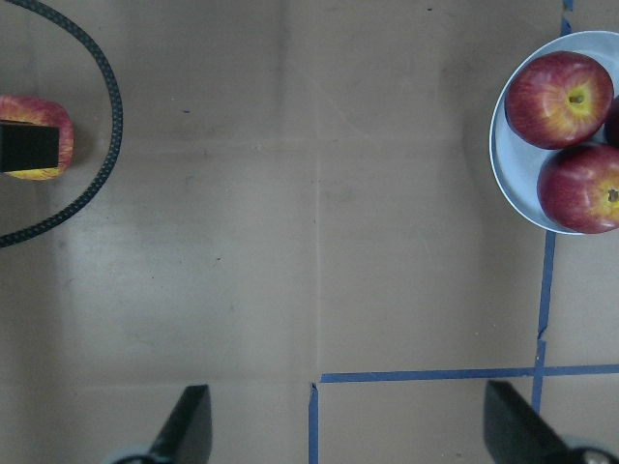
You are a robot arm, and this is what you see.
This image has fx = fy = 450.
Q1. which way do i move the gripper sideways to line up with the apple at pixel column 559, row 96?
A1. Right.

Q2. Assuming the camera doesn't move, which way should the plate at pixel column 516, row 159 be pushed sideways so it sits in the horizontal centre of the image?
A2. Left.

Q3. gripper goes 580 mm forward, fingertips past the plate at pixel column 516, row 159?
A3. Yes.

